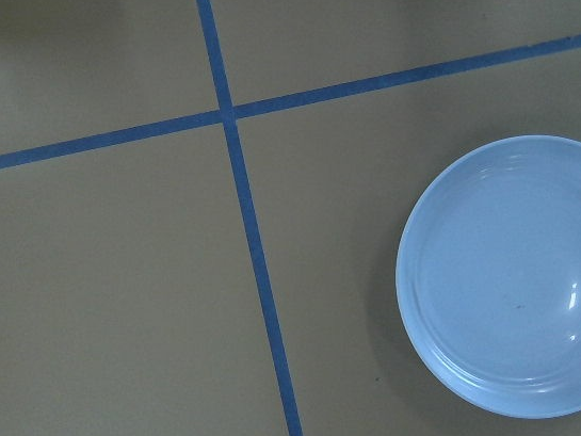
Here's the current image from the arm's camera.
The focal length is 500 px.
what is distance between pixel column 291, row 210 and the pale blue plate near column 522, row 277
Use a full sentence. The segment joining pixel column 291, row 210 and the pale blue plate near column 522, row 277 has a length of 18.4 cm.
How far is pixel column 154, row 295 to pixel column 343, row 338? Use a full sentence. The actual distance between pixel column 154, row 295 and pixel column 343, row 338 is close to 14.8 cm.
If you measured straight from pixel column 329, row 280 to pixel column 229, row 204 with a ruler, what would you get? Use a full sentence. Pixel column 229, row 204 lies at a distance from pixel column 329, row 280 of about 9.7 cm.
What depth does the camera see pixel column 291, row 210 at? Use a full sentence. Along the camera's viewing axis, pixel column 291, row 210 is 38.0 cm out.
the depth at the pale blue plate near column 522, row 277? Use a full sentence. The pale blue plate near column 522, row 277 has a depth from the camera of 37.8 cm.
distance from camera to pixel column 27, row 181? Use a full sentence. The distance between the lens and pixel column 27, row 181 is 37.4 cm.
